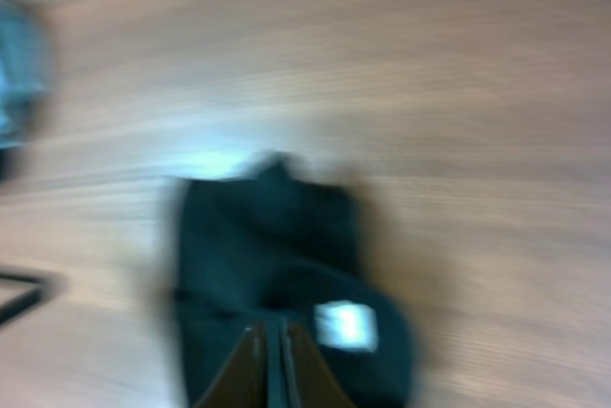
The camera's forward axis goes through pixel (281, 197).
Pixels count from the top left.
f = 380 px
Q1. What are the coordinates, in cm, of the small white label in a camera-centered frame with axes x right, y forward, z up?
A1. (4.6, 26.6, -8.6)

